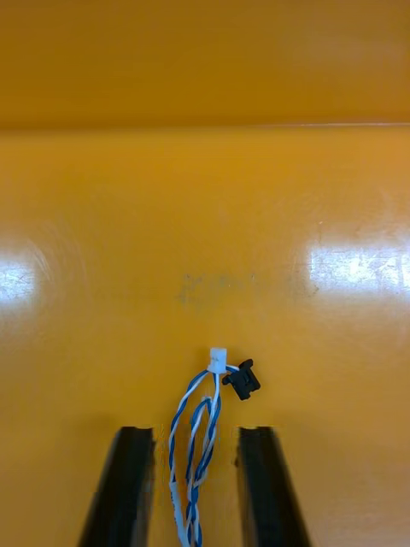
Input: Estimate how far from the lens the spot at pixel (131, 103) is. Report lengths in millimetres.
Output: 132 millimeters
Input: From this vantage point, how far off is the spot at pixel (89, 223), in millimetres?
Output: 132 millimeters
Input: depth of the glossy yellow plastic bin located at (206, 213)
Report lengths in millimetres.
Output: 134 millimeters
